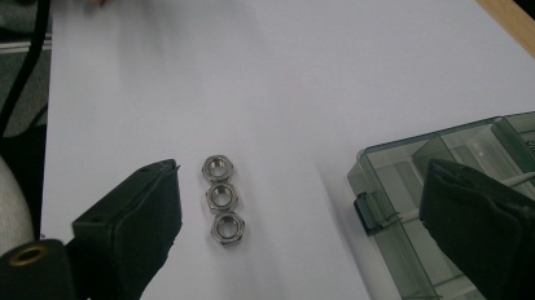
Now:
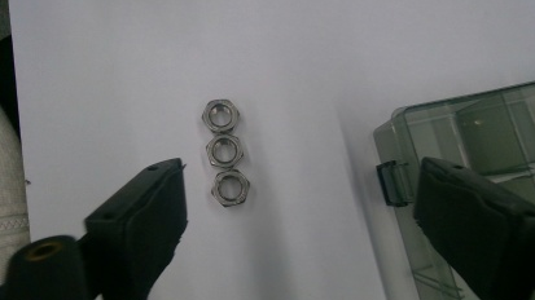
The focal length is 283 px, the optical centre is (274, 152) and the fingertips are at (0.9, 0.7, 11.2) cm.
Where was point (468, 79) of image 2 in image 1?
[417, 130]
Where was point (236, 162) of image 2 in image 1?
[232, 205]
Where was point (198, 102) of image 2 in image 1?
[199, 159]
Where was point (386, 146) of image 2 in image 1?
[358, 183]
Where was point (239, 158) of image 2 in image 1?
[234, 202]
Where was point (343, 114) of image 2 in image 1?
[320, 163]
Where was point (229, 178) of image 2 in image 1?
[225, 221]
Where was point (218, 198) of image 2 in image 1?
[217, 237]
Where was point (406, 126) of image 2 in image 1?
[368, 161]
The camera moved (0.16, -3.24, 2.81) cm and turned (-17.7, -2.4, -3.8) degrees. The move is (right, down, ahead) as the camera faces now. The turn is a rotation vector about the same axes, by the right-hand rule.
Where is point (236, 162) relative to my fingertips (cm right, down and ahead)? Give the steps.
In image 1: (232, 205)
Lens distortion: small
Corrected for the turn = (232, 205) rotated by (17.7, 2.4, 3.8) degrees = (244, 114)
Parallax in y = 114 − 162 = -48 px
Pixels from centre = 114 − 152 = -38 px
Depth = (focal length × move down − pixels from centre × move ahead) ÷ parallax = (283 × (-3.24) − (-38) × 2.81) ÷ (-48) = (-916.92 − (-106.78)) ÷ (-48) = -810.14 ÷ (-48) = 16.9 cm
Right of the camera = (x − centre x) × depth ÷ focal length = (236 − 274) × 16.9 ÷ 283 = -2.3 cm
Down from the camera = (y − centre y) × depth ÷ focal length = (162 − 152) × 16.9 ÷ 283 = 0.6 cm
From the fingertips = (right, down, depth) − fingertips = (-2.3, 0.6, 16.9) − (0.9, 0.7, 11.2) = (-3.2, -0.1, 5.7) cm
Would closing now pinch that exact spot? no
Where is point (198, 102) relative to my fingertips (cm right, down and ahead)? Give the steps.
In image 1: (199, 159)
Lens distortion: small
Corrected for the turn = (199, 159) rotated by (17.7, 2.4, 3.8) degrees = (211, 65)
Parallax in y = 65 − 102 = -37 px
Pixels from centre = 65 − 152 = -87 px
Depth = (focal length × move down − pixels from centre × move ahead) ÷ parallax = (283 × (-3.24) − (-87) × 2.81) ÷ (-37) = (-916.92 − (-244.47)) ÷ (-37) = -672.45 ÷ (-37) = 18.2 cm
Right of the camera = (x − centre x) × depth ÷ focal length = (198 − 274) × 18.2 ÷ 283 = -4.9 cm
Down from the camera = (y − centre y) × depth ÷ focal length = (102 − 152) × 18.2 ÷ 283 = -3.2 cm
From the fingertips = (right, down, depth) − fingertips = (-4.9, -3.2, 18.2) − (0.9, 0.7, 11.2) = (-5.8, -3.9, 7.0) cm
Would closing now pinch that exact spot? no
